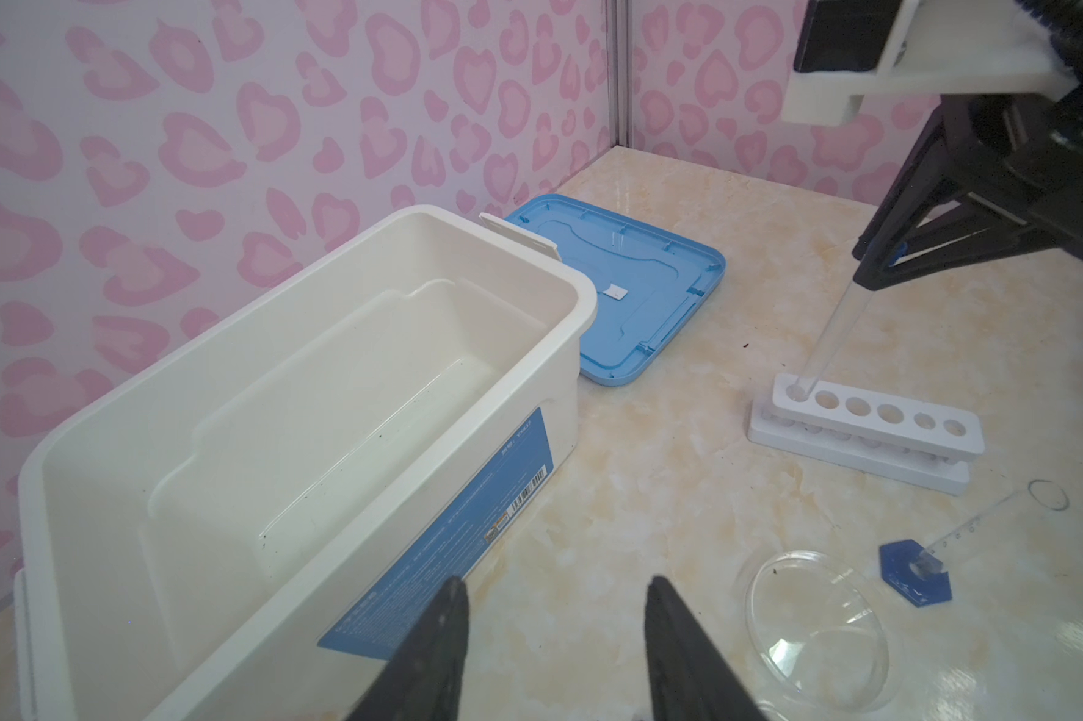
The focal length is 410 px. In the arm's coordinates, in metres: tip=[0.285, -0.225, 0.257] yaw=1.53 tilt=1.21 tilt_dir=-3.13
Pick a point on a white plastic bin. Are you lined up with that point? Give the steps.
White plastic bin: at (232, 494)
Where the gripper would land if lowered straight down: (602, 709)
Gap right in the picture ≈ -0.306 m
Gap up in the picture ≈ 0.141 m
Picture right, in the arm's axes = (cos(yaw), sin(yaw)) = (cos(1.53), sin(1.53)) = (0.041, 0.999)
Picture up, in the arm's axes = (-sin(yaw), cos(yaw)) = (-0.999, 0.041)
Move = gap right × picture right + gap up × picture up = -0.306 × (0.041, 0.999) + 0.141 × (-0.999, 0.041) = (-0.153, -0.300) m
New position = tip + move = (0.285, -0.225) + (-0.153, -0.300) = (0.132, -0.525) m
Length of the move = √((-0.153)² + (-0.300)²) = 0.337 m
Lined up (within 0.02 m)? 0.337 ≥ 0.02, so no
